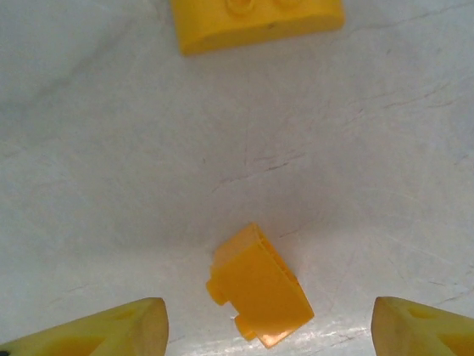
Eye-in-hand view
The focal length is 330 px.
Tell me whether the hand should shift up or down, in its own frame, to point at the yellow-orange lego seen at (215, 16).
It's up.

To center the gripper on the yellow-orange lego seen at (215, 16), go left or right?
From what I can see, left.

